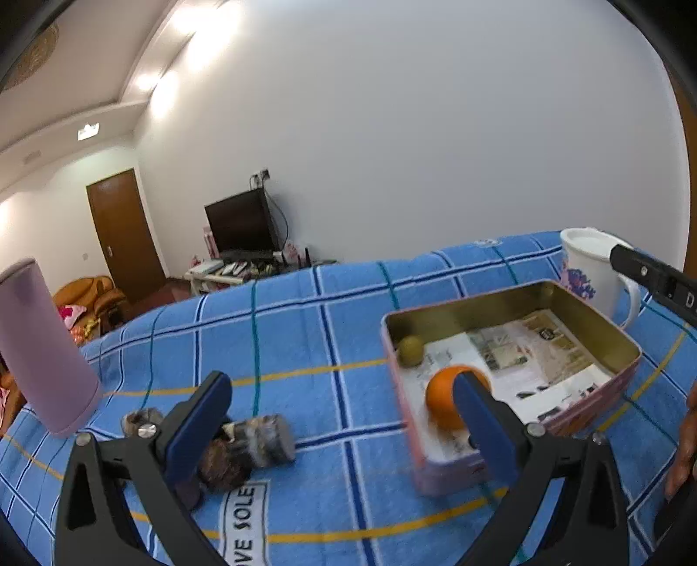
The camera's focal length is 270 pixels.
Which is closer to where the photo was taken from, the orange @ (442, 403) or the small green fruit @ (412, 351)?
orange
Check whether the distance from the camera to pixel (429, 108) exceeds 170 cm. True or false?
False
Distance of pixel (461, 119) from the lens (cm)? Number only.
88
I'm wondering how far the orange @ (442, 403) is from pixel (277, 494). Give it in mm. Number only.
128
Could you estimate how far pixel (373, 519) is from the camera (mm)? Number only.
117
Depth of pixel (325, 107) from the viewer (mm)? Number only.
1183
